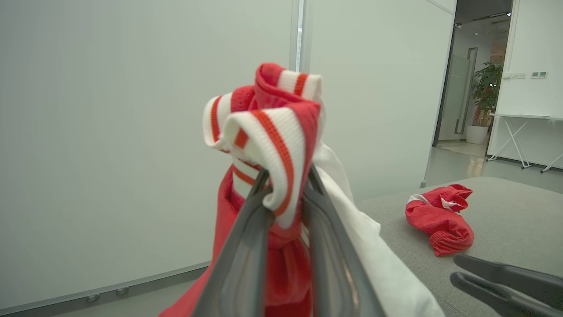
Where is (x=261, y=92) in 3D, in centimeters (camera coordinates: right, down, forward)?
(-0.7, -2.3, 8.2)

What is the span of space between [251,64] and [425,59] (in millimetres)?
976

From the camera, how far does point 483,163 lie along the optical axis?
3182 millimetres

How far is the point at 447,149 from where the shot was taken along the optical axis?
405.0 centimetres

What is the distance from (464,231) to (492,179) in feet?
2.628

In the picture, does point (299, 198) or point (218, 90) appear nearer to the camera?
point (299, 198)

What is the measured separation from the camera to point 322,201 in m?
0.077

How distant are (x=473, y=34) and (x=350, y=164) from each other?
5003 millimetres

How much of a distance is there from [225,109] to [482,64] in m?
5.957

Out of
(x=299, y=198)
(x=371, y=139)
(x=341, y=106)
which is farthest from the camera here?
(x=371, y=139)

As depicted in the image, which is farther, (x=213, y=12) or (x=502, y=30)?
(x=502, y=30)

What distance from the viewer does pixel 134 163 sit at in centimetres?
62.9

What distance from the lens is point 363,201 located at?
2.332 feet

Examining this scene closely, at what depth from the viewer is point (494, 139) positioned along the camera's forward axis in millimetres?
3367

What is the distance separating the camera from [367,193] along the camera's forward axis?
3.728 feet

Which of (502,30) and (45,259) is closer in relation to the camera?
(45,259)

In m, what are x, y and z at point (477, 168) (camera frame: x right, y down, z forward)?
(2.709, 0.225, 2.915)

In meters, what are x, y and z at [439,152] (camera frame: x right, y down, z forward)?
(2.773, 0.014, 3.756)

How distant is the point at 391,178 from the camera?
120.8 cm

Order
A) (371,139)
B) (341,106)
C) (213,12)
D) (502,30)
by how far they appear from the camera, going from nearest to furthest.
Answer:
(213,12), (341,106), (371,139), (502,30)

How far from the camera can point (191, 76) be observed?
0.651 m

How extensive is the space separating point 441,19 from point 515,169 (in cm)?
320.7

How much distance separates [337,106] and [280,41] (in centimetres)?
35.5
